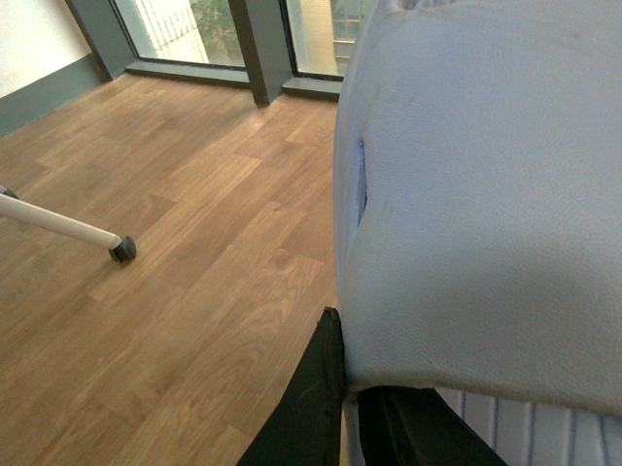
[request] depth of the white-soled shoe located at <486, 194>
Reply in plain English.
[reply] From the lens, the white-soled shoe located at <486, 194> is about 0.068 m away.
[request] From the camera, how far is the spot at <387, 87>? Reply in plain English.
[reply] Relative to the camera, the spot at <387, 87> sits at a depth of 0.093 m.
[request] Depth reading at the spot at <450, 91>? Reply in plain English.
[reply] The spot at <450, 91> lies at roughly 0.084 m from the camera.
[request] Figure out whether the spot at <444, 34> or the spot at <554, 285> is nearer the camera. Reply in plain English.
[reply] Comparing the spot at <554, 285> and the spot at <444, 34>, the smaller distance from the camera belongs to the spot at <554, 285>.
[request] Distance to the spot at <52, 172> exceeds distance to the spot at <388, 355> by how much? Reply in plain English.
[reply] The distance from the camera to the spot at <52, 172> minus the distance to the spot at <388, 355> comes out to 1.168 m.
[request] Measure the straight-line distance from the white-soled shoe located at <486, 194> to the spot at <387, 87>. Reply in plain English.
[reply] Taking depth into account, the white-soled shoe located at <486, 194> and the spot at <387, 87> are 0.040 m apart.
